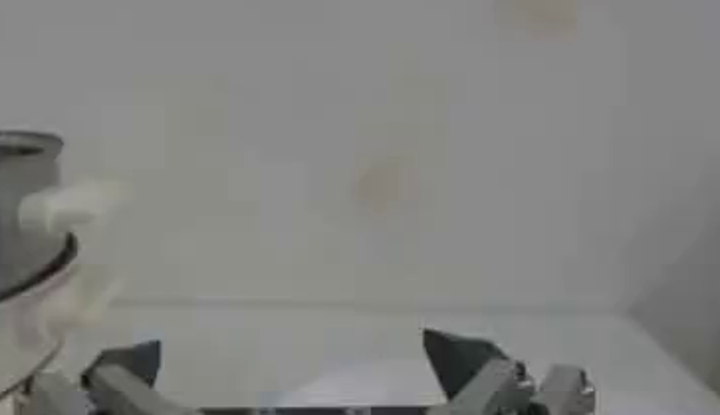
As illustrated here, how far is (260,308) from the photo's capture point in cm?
69.9

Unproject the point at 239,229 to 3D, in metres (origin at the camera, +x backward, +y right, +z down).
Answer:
(-0.692, -0.132, 0.023)

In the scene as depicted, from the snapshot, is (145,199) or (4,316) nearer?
(4,316)

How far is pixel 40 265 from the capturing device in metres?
0.357

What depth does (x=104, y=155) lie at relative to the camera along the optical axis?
2.184 feet

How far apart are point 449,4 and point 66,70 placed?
397 mm

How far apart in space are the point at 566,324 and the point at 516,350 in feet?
0.282

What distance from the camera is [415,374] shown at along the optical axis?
1.780ft

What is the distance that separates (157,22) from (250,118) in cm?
13.6

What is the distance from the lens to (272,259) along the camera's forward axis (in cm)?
70.1

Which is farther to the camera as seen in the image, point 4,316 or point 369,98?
point 369,98

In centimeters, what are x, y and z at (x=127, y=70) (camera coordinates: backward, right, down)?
(-64.6, -24.2, -14.3)

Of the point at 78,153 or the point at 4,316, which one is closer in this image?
the point at 4,316

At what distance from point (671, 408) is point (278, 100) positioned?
433 mm

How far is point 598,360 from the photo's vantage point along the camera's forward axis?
24.34 inches

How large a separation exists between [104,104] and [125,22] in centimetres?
8.8

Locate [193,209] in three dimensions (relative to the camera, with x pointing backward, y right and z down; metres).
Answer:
(-0.684, -0.181, 0.002)

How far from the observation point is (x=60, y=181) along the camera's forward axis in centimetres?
37.6

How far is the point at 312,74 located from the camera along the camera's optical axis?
25.86 inches

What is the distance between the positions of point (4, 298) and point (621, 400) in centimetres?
44.1

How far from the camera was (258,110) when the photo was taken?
66.2 cm
